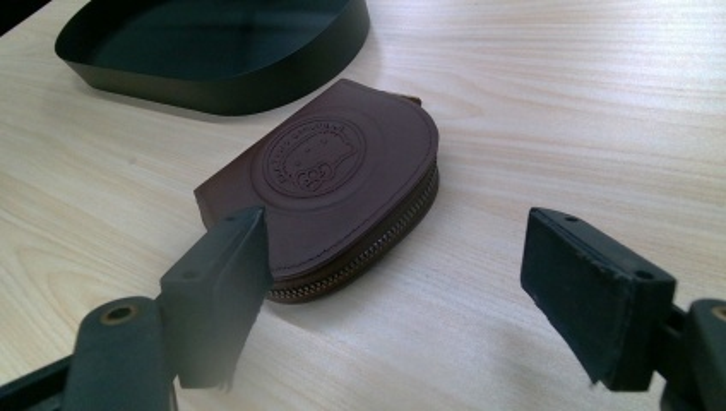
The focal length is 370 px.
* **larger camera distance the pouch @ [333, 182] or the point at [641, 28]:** the point at [641, 28]
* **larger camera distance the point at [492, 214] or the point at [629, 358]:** the point at [492, 214]
